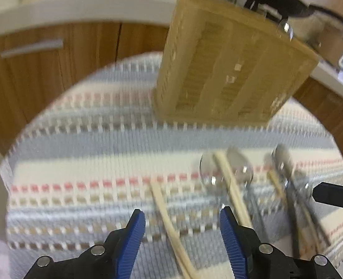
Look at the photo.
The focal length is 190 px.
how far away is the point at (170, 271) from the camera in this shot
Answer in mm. roughly 135 mm
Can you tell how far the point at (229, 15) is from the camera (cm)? roughly 13.1 cm
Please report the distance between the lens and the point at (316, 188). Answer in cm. roughly 15.4 cm
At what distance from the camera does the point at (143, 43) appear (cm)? roughly 33.9 cm
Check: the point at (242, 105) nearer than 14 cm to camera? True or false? false
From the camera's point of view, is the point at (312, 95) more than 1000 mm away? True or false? false
